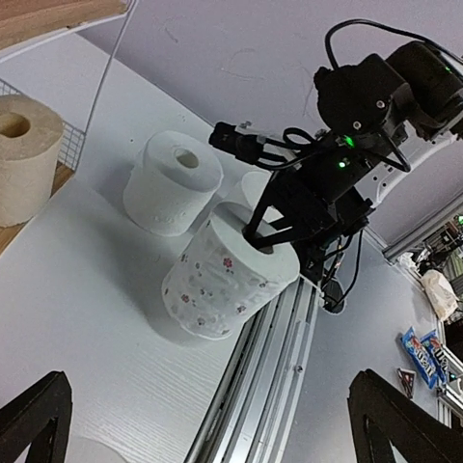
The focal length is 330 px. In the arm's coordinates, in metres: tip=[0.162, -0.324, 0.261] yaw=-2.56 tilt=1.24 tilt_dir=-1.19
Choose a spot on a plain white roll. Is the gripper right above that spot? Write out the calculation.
Plain white roll: pixel (247, 192)
Going straight down, the gripper lands at: (79, 436)
Gap right in the picture ≈ 0.138 m
Gap up in the picture ≈ 0.314 m
Picture right, in the arm's axes = (cos(yaw), sin(yaw)) = (cos(-2.56), sin(-2.56)) = (-0.836, -0.549)
Picture up, in the arm's axes = (-sin(yaw), cos(yaw)) = (0.549, -0.836)
Move = gap right × picture right + gap up × picture up = 0.138 × (-0.836, -0.549) + 0.314 × (0.549, -0.836) = (0.057, -0.338) m
Goal = tip + move = (0.162, -0.324) + (0.057, -0.338) = (0.219, -0.662) m
Distance to move = √(0.057² + (-0.338)²) = 0.343 m
Lined up (within 0.02 m)? 0.343 ≥ 0.02, so no
